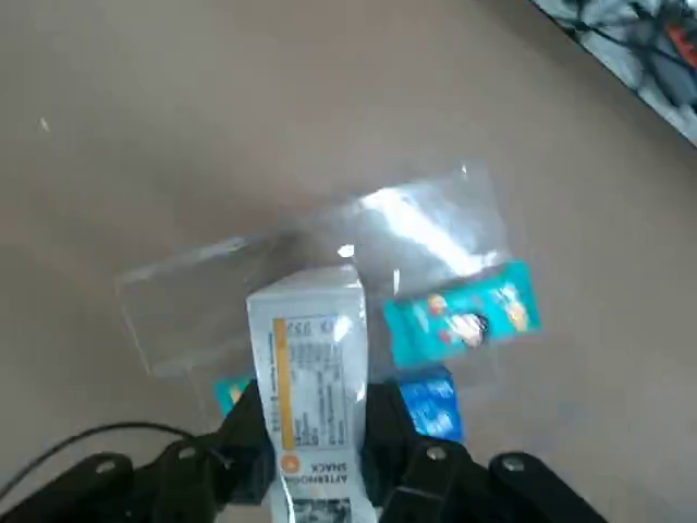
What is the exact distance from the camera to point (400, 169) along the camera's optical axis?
45.1 cm

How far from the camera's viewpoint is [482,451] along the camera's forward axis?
1.608ft

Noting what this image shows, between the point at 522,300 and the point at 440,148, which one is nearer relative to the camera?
the point at 522,300

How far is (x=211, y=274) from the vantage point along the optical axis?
37.8 centimetres

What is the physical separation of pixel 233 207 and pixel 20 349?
29.4 centimetres

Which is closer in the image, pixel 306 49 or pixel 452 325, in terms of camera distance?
pixel 452 325

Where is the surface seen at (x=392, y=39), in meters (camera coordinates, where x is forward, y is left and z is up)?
(0.436, -0.042, 0.236)

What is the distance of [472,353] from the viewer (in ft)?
1.556

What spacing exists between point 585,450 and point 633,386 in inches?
3.68

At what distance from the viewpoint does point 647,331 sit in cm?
47.4

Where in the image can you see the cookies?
[310, 371]

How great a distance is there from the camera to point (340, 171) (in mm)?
452

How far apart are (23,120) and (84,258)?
157 millimetres

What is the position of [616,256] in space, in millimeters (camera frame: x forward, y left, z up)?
(464, -294, 10)

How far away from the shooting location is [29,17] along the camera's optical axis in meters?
0.432

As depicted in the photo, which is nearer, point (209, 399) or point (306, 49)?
point (306, 49)

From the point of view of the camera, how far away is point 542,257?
1.520ft

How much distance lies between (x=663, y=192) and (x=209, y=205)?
1.623 ft
